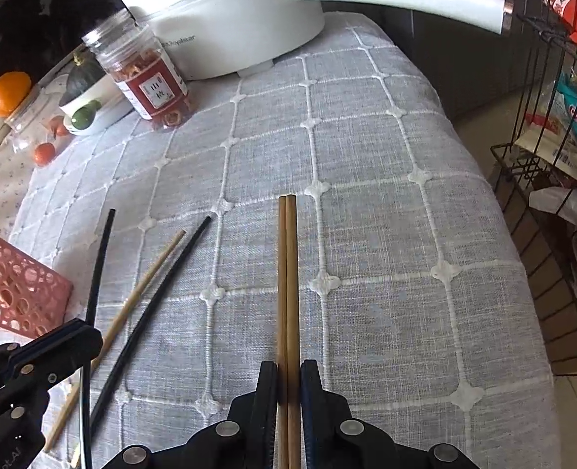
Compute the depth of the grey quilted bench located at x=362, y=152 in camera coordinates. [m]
0.213
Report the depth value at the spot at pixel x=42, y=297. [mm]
198
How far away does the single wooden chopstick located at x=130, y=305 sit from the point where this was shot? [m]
0.198
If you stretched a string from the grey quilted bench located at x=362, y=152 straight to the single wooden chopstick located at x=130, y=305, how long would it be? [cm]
20.2
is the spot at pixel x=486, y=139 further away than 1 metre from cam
No
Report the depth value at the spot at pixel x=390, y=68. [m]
0.265
